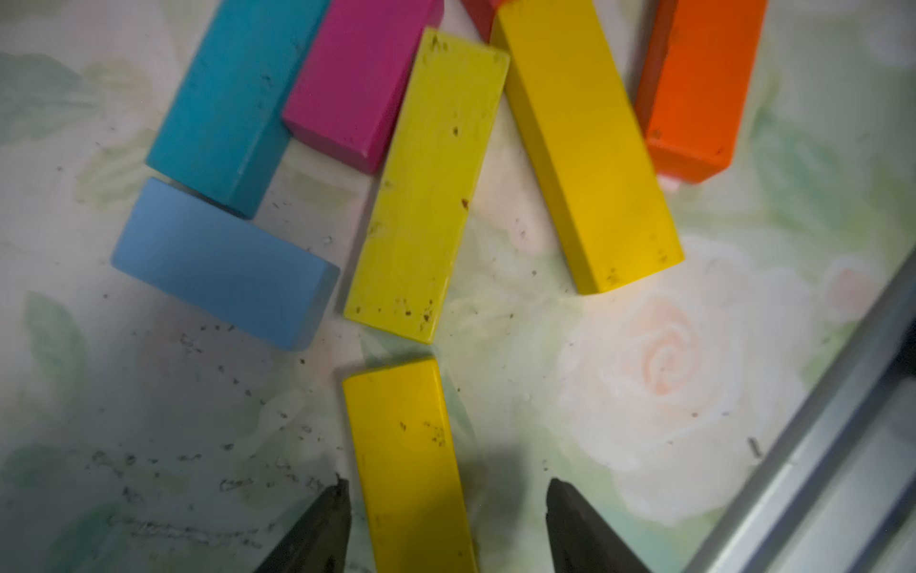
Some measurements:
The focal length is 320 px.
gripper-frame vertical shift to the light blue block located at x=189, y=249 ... Up 6 cm
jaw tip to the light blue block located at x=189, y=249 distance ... 10 cm
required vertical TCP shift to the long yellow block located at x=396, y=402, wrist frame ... Up 2 cm
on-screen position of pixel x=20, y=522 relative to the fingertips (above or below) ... Below
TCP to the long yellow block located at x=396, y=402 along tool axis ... 1 cm
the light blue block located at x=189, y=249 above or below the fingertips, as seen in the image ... Above
